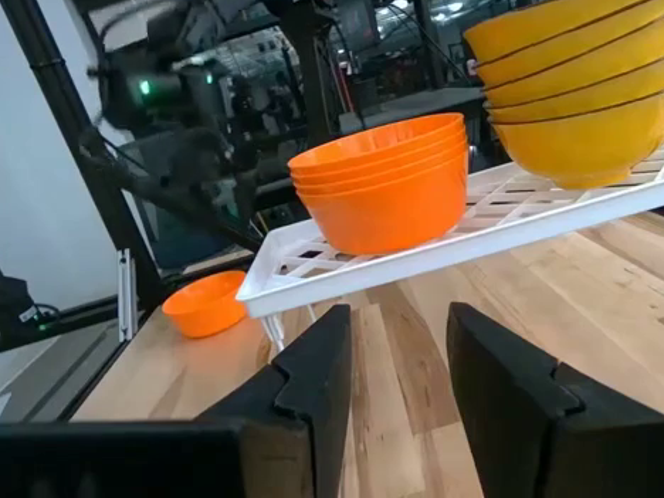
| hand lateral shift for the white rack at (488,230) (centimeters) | 6.5 to the right |
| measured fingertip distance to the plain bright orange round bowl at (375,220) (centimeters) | 16.7 |
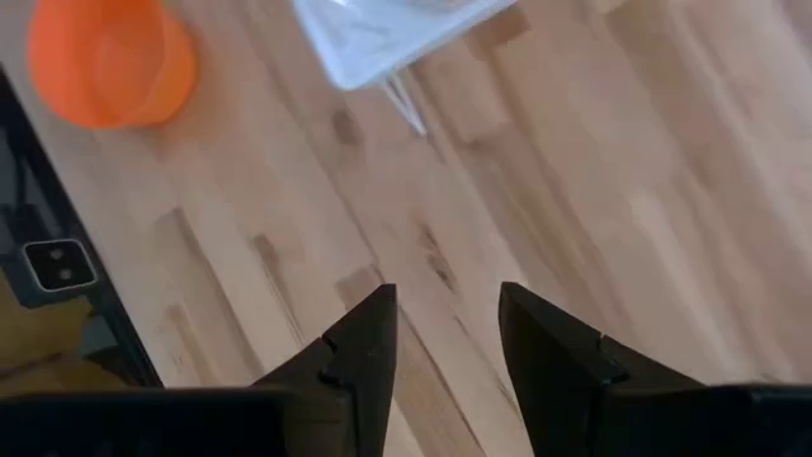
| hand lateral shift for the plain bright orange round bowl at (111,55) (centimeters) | 27.0 to the left |
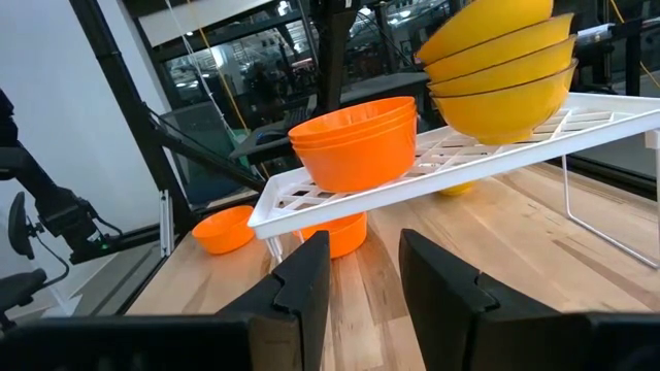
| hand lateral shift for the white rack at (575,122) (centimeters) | 21.5 to the right |
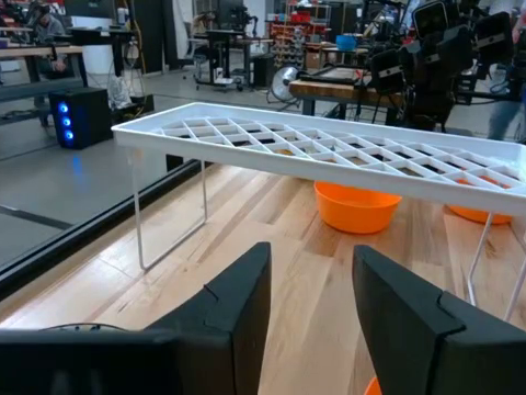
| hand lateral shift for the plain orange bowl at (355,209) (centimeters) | 7.4 to the right |
